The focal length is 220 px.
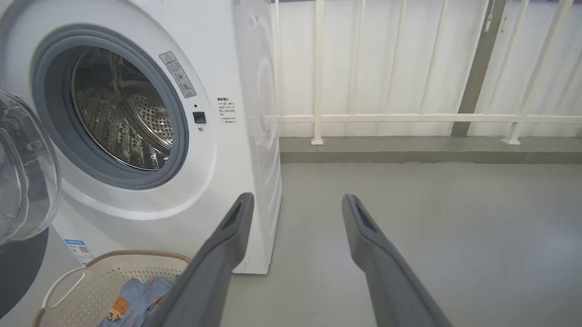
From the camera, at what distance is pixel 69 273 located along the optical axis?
47.2 cm

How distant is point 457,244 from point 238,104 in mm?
763

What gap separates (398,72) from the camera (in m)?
1.162

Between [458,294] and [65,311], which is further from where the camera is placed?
[458,294]

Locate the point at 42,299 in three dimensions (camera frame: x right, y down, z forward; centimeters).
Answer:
(-66.9, 37.1, 56.3)

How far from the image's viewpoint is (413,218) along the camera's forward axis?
2.629ft

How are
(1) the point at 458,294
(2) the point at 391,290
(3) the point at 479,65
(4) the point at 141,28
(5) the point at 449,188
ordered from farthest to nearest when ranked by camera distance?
(3) the point at 479,65, (5) the point at 449,188, (1) the point at 458,294, (4) the point at 141,28, (2) the point at 391,290

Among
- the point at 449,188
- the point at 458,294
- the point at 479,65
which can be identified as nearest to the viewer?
the point at 458,294

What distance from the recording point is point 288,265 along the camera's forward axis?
2.113ft

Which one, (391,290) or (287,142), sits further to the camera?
(287,142)

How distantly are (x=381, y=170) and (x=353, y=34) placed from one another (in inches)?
27.04

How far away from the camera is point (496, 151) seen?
1119mm

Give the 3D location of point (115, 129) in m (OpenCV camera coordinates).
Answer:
(-0.448, -0.082, 0.569)

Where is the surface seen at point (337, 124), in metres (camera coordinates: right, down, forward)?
(0.281, -0.223, 1.349)

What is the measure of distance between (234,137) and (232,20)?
18.8 cm

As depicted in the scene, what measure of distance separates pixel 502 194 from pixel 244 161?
1071 mm

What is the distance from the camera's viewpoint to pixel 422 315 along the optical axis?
0.180ft

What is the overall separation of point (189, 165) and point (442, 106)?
1309 millimetres

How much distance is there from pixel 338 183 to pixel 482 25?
101.3cm

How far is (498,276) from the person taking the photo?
58.2cm

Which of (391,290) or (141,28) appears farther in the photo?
(141,28)

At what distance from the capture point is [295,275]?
61.6cm

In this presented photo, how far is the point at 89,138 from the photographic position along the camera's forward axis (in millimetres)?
514
